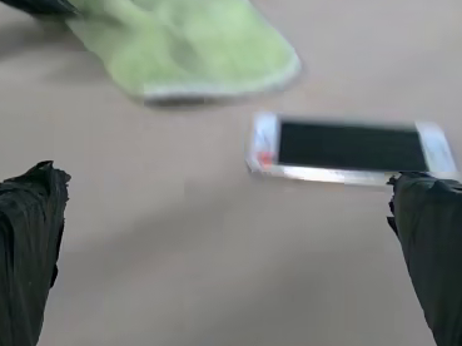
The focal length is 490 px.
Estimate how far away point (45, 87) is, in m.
0.373
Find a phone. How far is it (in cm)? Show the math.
Location: (293, 148)
Edge pixels: (250, 144), (452, 157)
Apparent span = √((452 − 250)² + (157 − 144)²) = 202 px
Real span ≈ 11.5 cm
Depth = focal length × real span / apparent span = 490 × 11.5 / 202 = 27.9 cm
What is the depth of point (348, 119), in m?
0.312
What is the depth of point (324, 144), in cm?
29.6
